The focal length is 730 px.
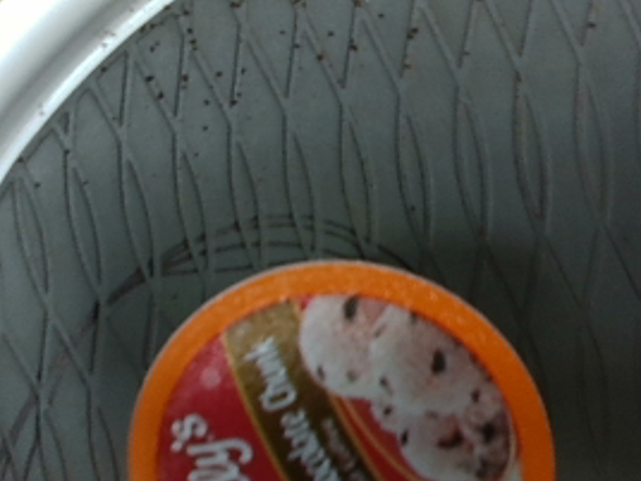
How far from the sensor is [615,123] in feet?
0.40

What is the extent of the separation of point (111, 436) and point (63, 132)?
57 millimetres

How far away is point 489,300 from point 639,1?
54 mm

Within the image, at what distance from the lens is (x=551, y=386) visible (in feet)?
0.42

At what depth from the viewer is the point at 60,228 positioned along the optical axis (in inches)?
5.29

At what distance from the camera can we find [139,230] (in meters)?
0.13

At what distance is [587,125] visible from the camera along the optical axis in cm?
12.2

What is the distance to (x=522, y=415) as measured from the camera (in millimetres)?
85

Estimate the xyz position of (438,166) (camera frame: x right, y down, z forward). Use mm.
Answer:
(20, -13, 126)

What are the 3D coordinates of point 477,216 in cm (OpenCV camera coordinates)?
(2.7, -0.4, 12.6)

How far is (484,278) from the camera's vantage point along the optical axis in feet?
0.42

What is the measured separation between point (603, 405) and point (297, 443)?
6.7cm

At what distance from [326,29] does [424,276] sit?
0.05 meters

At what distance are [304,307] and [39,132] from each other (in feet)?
0.24

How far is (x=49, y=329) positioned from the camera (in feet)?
0.45

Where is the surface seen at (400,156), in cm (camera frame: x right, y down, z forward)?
(1.4, -1.4, 12.7)

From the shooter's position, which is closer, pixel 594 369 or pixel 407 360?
pixel 407 360

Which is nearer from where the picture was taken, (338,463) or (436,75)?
(338,463)

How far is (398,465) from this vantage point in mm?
85
